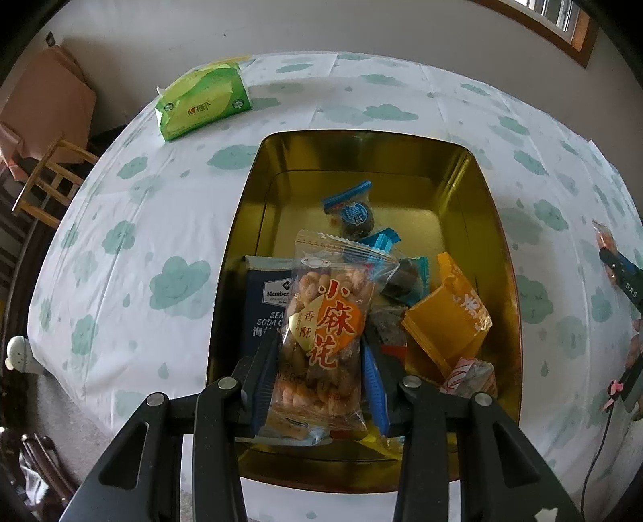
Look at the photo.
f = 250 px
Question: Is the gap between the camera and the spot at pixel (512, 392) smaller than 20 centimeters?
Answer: yes

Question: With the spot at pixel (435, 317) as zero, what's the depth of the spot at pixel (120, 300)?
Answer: 5.5 centimeters

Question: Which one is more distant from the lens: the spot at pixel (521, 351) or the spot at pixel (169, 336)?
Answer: the spot at pixel (169, 336)

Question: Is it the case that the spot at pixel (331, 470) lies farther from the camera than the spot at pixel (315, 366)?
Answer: yes

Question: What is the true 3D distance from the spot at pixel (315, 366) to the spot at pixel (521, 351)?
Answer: 11.8 centimeters

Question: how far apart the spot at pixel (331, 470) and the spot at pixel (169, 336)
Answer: 15.8 centimeters

